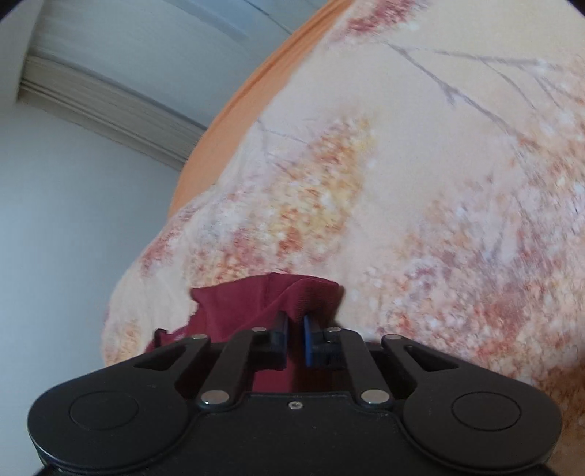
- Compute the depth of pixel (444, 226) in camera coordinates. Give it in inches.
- 5.0 inches.
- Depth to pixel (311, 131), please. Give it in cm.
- 25.5 centimeters.
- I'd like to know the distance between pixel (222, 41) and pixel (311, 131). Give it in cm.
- 196.4 centimeters.
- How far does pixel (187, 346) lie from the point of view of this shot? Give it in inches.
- 3.1 inches.
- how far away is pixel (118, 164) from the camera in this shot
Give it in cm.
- 190.8 centimeters.
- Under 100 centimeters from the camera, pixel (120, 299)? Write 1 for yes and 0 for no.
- 1
